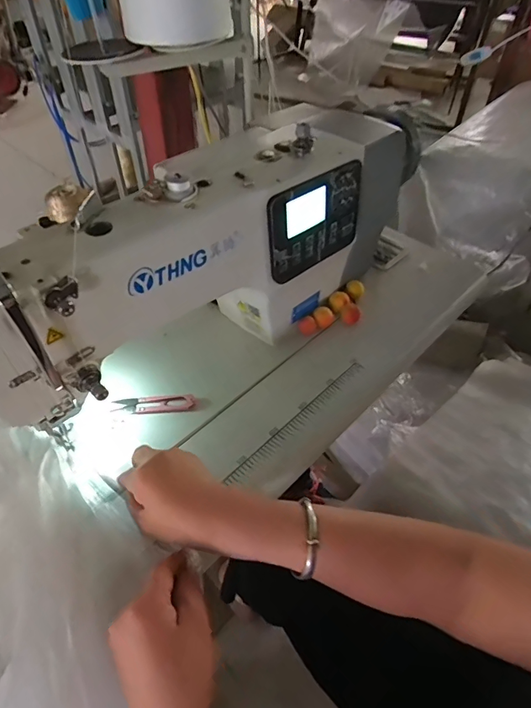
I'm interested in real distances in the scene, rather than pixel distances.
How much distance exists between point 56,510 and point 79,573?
0.218 feet

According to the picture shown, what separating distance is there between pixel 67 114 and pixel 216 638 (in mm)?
1862

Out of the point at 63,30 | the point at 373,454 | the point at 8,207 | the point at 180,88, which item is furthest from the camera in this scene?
the point at 8,207

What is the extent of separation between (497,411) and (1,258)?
35.07 inches

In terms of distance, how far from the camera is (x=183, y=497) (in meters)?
0.365

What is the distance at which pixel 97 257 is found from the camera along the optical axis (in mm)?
347

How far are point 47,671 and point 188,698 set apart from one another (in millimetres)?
104

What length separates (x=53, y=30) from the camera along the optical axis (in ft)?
4.731

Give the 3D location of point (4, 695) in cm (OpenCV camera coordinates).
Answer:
(-17.6, 23.1, 28.2)

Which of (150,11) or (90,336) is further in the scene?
(150,11)

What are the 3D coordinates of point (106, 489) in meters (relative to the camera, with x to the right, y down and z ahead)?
(-0.164, 0.140, 0.435)

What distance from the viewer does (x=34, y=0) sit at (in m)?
1.418

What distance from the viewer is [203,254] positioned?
401 millimetres

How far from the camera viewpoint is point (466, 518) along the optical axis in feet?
2.309

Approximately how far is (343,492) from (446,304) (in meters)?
0.607

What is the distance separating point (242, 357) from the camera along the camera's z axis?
2.002 ft

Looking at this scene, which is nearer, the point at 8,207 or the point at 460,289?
the point at 460,289

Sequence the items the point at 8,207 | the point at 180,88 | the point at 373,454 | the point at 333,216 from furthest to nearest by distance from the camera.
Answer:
the point at 8,207, the point at 373,454, the point at 180,88, the point at 333,216

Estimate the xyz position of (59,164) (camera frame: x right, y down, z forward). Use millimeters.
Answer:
(-1139, -1048, 2356)

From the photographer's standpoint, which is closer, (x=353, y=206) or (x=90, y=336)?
(x=90, y=336)

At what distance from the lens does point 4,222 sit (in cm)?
196.2

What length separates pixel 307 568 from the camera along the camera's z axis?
35.4 centimetres

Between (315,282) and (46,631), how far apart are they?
1.592 feet
